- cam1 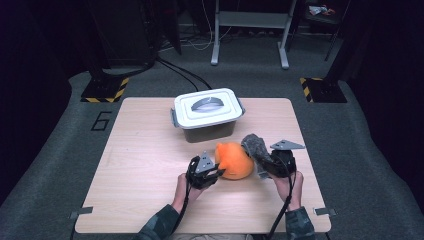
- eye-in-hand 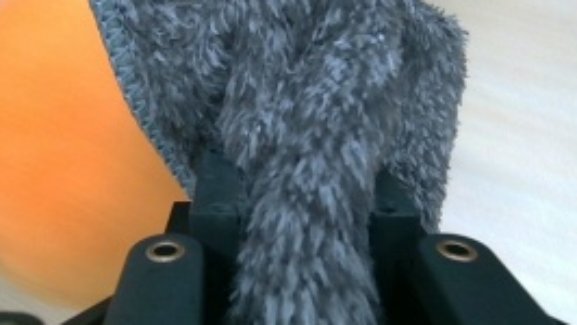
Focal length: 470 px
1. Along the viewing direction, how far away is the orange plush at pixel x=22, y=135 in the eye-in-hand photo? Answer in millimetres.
132 mm.
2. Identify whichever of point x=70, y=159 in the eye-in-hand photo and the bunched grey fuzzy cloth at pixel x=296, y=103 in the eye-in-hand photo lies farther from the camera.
Point x=70, y=159 in the eye-in-hand photo.
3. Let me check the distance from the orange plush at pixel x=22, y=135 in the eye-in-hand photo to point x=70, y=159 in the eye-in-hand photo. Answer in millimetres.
27 mm.
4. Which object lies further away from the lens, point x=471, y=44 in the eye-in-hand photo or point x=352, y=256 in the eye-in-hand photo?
Point x=471, y=44 in the eye-in-hand photo.
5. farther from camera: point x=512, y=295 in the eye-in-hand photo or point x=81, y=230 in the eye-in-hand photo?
Point x=81, y=230 in the eye-in-hand photo.
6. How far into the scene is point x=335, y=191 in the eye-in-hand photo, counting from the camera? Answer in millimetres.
78 mm.
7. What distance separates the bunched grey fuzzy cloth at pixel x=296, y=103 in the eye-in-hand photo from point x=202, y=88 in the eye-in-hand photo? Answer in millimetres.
23 mm.
